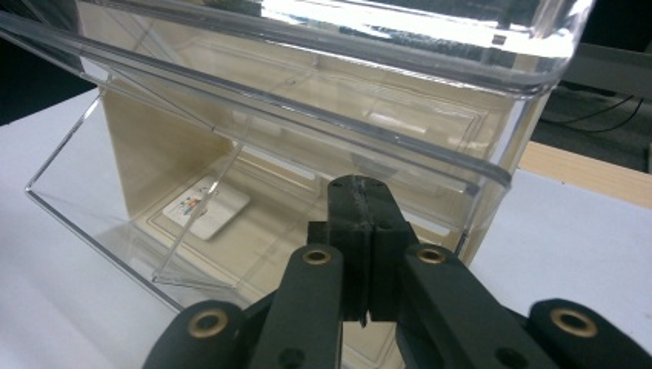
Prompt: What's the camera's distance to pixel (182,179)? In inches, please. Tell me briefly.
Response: It's 13.1 inches away.

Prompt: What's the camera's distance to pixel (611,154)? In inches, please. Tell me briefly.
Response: It's 58.1 inches away.

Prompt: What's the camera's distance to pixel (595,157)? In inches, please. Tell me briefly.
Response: It's 57.5 inches away.

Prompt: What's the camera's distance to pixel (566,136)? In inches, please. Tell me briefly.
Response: It's 62.6 inches away.

